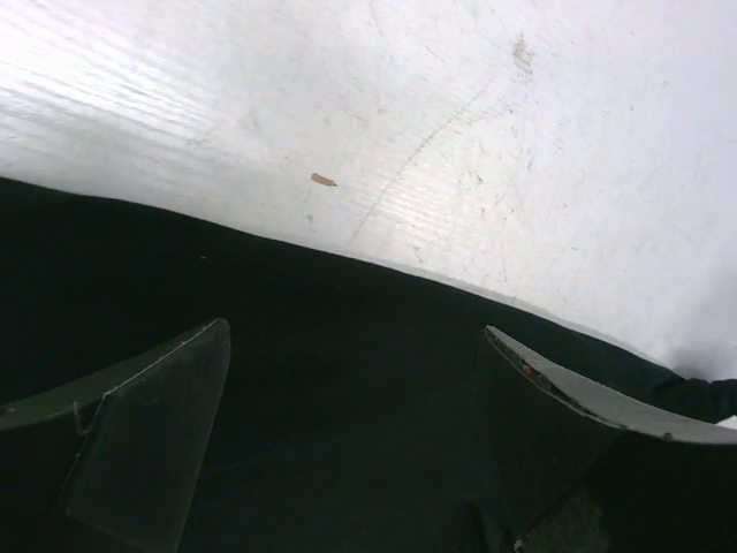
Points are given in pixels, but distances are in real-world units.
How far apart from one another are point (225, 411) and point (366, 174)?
0.12 meters

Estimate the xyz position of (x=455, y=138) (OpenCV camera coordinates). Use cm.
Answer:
(4.4, -7.1, 22.4)

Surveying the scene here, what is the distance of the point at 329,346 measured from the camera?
212 mm

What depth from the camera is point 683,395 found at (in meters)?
0.39

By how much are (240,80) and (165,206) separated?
55mm

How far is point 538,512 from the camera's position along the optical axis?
9.4 centimetres

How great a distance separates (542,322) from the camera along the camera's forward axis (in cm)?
28.6

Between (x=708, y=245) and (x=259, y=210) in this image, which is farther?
(x=708, y=245)

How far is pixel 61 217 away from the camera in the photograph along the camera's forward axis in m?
0.14

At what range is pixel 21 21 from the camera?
0.13 metres

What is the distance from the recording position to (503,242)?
26.0 centimetres

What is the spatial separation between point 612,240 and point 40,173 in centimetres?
32.7

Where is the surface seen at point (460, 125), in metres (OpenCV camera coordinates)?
(0.047, -0.078, 0.224)

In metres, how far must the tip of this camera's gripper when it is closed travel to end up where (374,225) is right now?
0.08

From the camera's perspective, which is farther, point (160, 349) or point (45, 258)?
point (45, 258)

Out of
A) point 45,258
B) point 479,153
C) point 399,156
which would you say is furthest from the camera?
point 479,153

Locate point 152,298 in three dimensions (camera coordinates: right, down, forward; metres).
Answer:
(-0.079, 0.006, 0.167)

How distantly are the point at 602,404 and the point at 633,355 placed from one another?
1.040ft

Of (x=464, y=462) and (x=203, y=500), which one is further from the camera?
(x=464, y=462)

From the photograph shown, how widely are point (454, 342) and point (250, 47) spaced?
17.3 centimetres

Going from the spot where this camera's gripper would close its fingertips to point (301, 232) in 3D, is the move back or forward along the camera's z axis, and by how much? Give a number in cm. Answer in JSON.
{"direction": "forward", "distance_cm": 4.5}

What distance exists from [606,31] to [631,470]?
0.28 m

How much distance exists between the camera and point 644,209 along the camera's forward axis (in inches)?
12.89

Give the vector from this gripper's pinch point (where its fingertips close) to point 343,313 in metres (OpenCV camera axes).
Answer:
(-0.005, -0.002, 0.062)

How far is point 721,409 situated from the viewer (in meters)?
0.40

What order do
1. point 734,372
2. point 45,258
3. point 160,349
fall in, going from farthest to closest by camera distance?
point 734,372 → point 45,258 → point 160,349

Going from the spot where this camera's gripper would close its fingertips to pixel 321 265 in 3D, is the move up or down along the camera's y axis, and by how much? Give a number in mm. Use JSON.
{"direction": "up", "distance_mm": 24}
